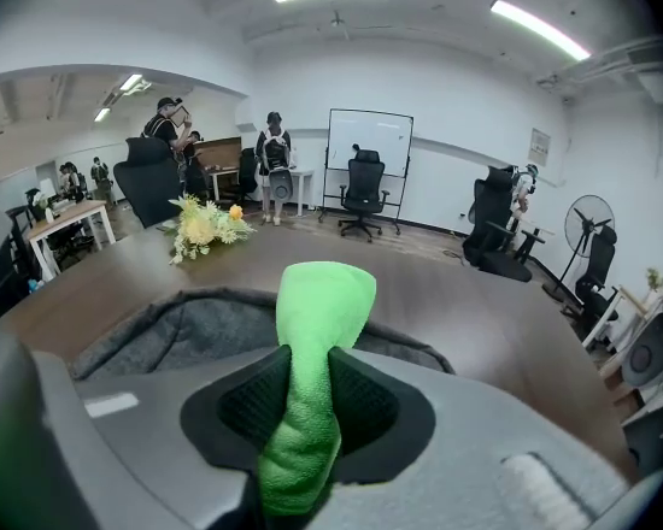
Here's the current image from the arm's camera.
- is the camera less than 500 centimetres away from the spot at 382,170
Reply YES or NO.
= YES
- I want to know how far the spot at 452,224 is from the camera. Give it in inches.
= 110.7
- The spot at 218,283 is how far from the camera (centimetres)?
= 26.2
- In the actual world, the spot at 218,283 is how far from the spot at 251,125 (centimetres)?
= 354.7
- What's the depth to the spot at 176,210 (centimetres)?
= 93.9
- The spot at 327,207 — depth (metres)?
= 3.116
